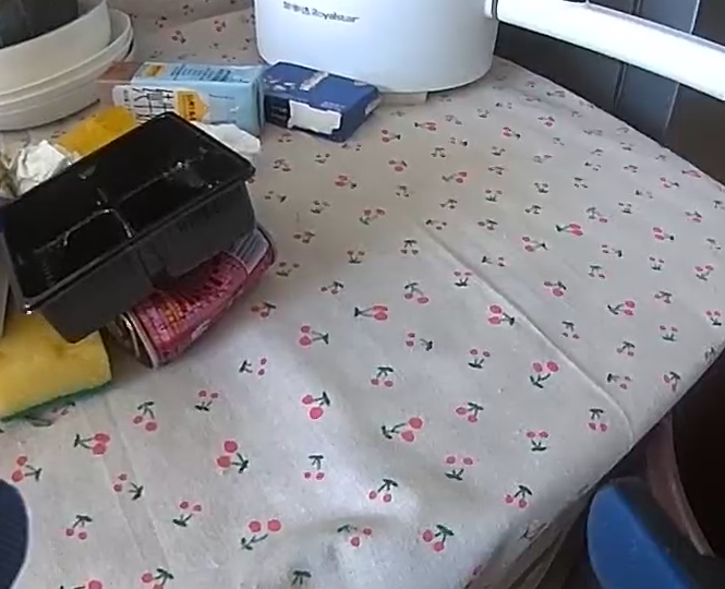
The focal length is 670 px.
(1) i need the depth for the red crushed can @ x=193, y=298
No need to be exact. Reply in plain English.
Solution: Its depth is about 301 mm.
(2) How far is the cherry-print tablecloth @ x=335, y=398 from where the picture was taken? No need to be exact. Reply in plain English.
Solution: 299 mm or so.
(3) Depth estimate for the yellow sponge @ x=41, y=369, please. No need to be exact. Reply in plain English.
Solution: Estimated at 277 mm.
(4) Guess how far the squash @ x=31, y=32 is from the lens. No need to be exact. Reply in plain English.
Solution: It's 453 mm away.
